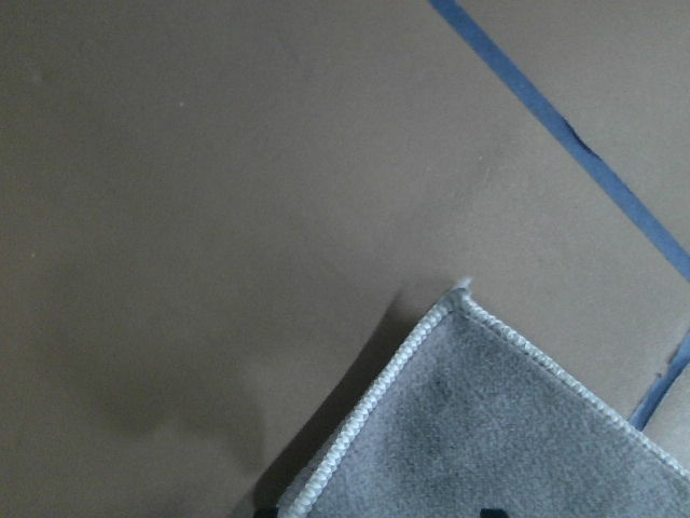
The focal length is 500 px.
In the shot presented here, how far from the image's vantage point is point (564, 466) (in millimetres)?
201

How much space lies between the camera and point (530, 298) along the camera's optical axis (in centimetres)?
21.0

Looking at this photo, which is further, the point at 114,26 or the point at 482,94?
the point at 482,94

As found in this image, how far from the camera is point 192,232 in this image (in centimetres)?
18.0

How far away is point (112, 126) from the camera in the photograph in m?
0.176

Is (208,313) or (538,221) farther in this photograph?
(538,221)

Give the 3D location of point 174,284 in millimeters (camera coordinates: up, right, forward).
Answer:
(-8, -61, 177)

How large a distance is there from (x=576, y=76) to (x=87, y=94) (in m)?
0.200

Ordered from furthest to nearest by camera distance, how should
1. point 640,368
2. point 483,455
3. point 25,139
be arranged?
point 640,368 → point 483,455 → point 25,139

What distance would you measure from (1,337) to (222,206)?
8.4cm

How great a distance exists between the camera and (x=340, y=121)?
7.69 inches

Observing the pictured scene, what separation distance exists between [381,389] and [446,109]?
0.378ft

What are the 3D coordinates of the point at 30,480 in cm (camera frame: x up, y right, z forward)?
(-7.1, -10.3, 16.3)

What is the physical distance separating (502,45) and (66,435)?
0.225 metres

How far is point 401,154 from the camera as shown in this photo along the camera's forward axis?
0.658ft

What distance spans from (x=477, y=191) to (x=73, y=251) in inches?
6.04

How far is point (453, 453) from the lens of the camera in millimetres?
193

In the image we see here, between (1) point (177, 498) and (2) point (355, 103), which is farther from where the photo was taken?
(2) point (355, 103)

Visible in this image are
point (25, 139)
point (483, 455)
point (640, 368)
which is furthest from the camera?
point (640, 368)

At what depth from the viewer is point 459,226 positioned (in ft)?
0.671

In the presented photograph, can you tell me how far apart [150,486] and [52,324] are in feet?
0.210

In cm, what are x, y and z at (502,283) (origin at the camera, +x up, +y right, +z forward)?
(-0.9, 6.5, 20.7)

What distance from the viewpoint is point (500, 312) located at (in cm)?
20.6
